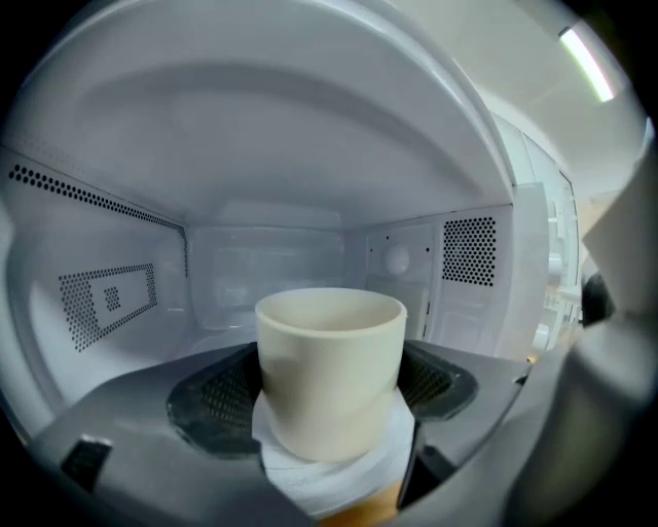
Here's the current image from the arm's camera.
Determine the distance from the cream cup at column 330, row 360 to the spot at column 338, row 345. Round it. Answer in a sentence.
Between the cream cup at column 330, row 360 and the spot at column 338, row 345, the distance is 1 cm.

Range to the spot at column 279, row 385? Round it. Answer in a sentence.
The distance between the lens and the spot at column 279, row 385 is 7 cm.

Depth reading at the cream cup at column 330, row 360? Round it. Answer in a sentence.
The camera sees the cream cup at column 330, row 360 at a depth of 6 cm.

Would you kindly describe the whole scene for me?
This is a wide, fisheye-style view looking into a pale, box-shaped compartment that resembles the inside of a microwave. A plain cup stands in the foreground between two dark, textured gripper fingers, with some white material beneath it. To the right, beyond the compartment, part of a bright room is visible.

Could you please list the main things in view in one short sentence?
I can see a cream cup, dark gripper fingers, a white microwave-like interior with perforated panels, and a ceiling light.

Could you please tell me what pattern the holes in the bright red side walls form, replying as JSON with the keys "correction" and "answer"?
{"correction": "The side walls are white, not bright red.", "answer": "The small dark holes form rows and block-shaped patches."}

